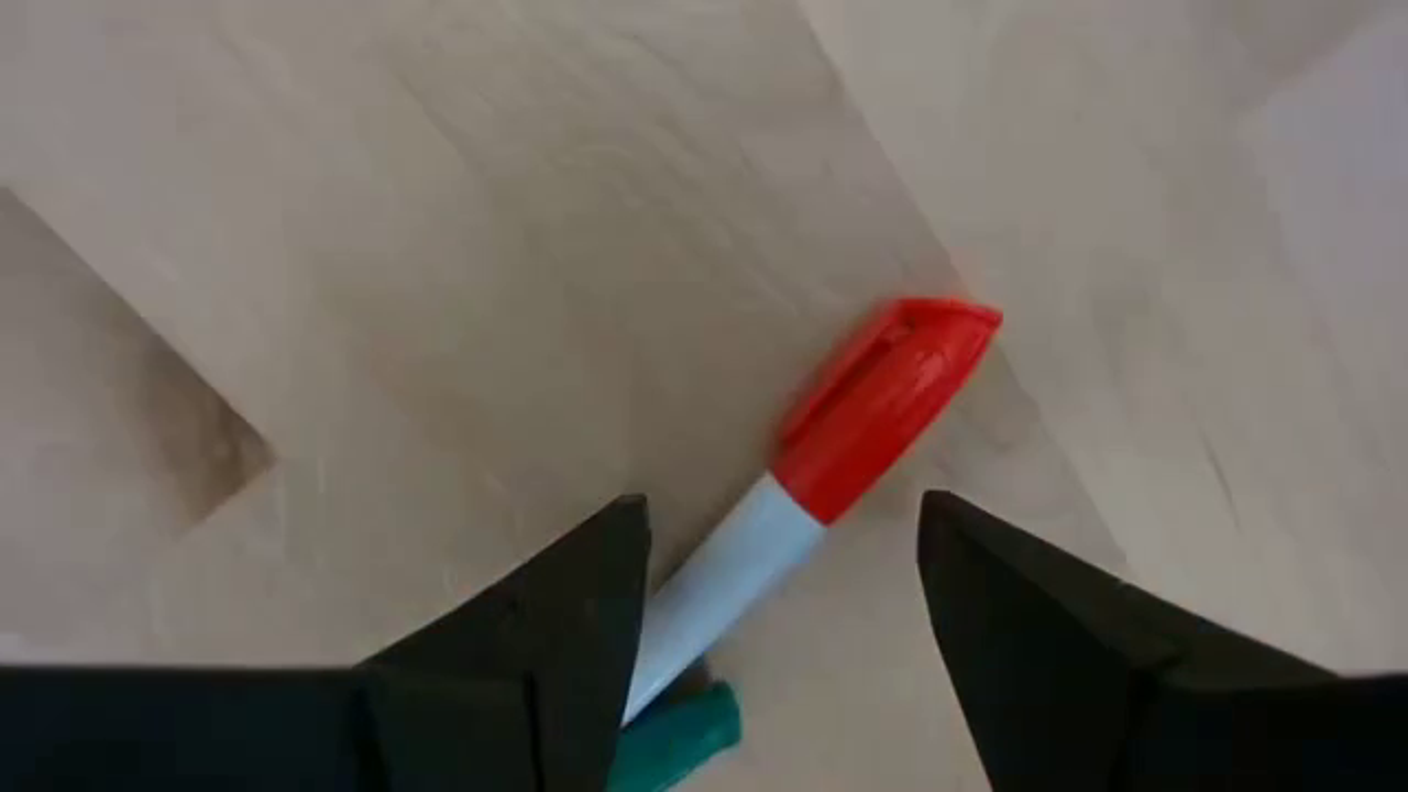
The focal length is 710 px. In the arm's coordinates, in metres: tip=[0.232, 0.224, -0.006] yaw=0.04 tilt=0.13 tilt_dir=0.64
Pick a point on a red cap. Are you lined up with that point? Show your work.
Red cap: pixel (896, 372)
Going straight down, the gripper lands at: (776, 518)
Offset right in the picture ≈ 0.013 m
Offset up in the picture ≈ 0.025 m
Picture right, in the arm's axes = (cos(yaw), sin(yaw)) = (cos(0.04), sin(0.04)) = (0.999, 0.040)
Picture up, in the arm's axes = (-sin(yaw), cos(yaw)) = (-0.040, 0.999)
Move = offset right · picture right + offset up · picture up = 0.013 · (0.999, 0.040) + 0.025 · (-0.040, 0.999) = (0.012, 0.025) m
New position = tip + move = (0.232, 0.224) + (0.012, 0.025) = (0.244, 0.249) m
Distance to move = √(0.012² + 0.025²) = 0.028 m
Lined up (within 0.02 m)? 0.028 ≥ 0.02, so no
